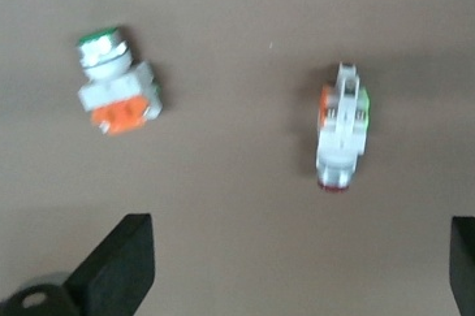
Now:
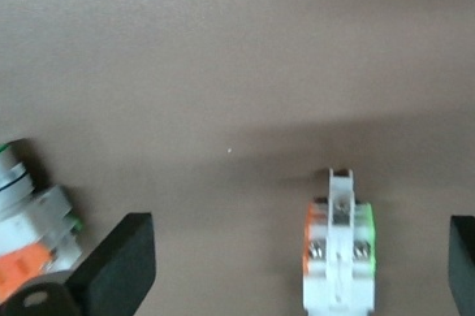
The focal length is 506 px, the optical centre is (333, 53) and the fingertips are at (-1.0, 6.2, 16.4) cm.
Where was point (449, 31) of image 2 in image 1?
out of view
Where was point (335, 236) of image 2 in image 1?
[344, 103]
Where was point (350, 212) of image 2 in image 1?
[356, 90]
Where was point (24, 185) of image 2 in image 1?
[128, 56]
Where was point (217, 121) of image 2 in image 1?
[263, 24]
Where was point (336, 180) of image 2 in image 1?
[344, 69]
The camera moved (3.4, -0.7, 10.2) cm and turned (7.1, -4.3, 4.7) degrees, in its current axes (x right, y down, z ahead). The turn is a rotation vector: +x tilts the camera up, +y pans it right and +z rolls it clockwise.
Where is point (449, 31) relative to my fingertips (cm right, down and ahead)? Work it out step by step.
In image 1: out of view, so can't triangulate
Depth by eye ≈ 23.0 cm
Right of the camera = (x - centre x) * depth / focal length = (449 - 333) * 23.0 / 506 = 5.3 cm
Down from the camera = (y - centre y) * depth / focal length = (31 - 53) * 23.0 / 506 = -1.0 cm
Offset = (right, down, depth) - fingertips = (5.3, -1.0, 23.0) - (-1.0, 6.2, 16.4) = (6.3, -7.2, 6.6) cm
Between the fingers? no
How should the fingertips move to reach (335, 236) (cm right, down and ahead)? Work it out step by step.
In image 1: (344, 103)
Lens distortion: small
Without the rotation = (344, 103) rotated by (-7.1, 4.3, -4.7) degrees = (390, 165)
Disparity in y = 165 - 236 = -71 px
Pixels from centre = 165 - 53 = 112 px
Depth = (focal length * move down - pixels from centre * move ahead) / disparity = (506 * (-0.7) - 112 * 10.2) / (-71) = (-354.2 - 1142.4) / (-71) = -1496.6 / (-71) = 21.1 cm
Right of the camera = (x - centre x) * depth / focal length = (335 - 333) * 21.1 / 506 = 0.1 cm
Down from the camera = (y - centre y) * depth / focal length = (236 - 53) * 21.1 / 506 = 7.6 cm
Offset = (right, down, depth) - fingertips = (0.1, 7.6, 21.1) - (-1.0, 6.2, 16.4) = (1.1, 1.4, 4.7) cm
Between the fingers? no
